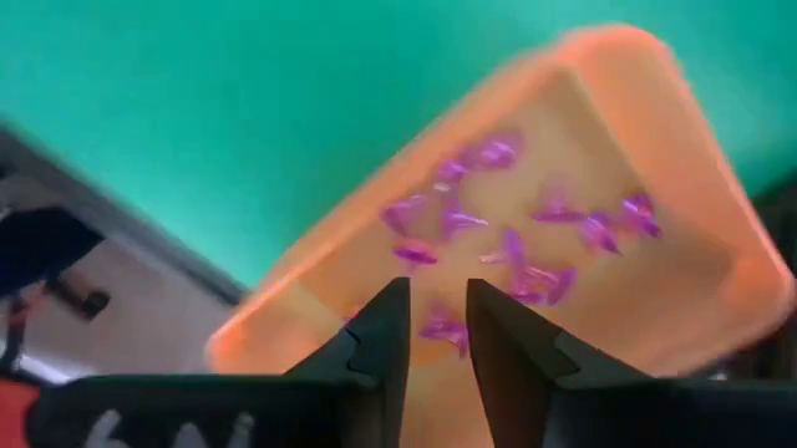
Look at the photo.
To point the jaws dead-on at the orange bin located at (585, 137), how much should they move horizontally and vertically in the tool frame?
right 69 mm, up 31 mm

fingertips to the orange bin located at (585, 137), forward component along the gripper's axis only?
about 81 mm

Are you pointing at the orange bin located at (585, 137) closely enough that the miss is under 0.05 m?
no

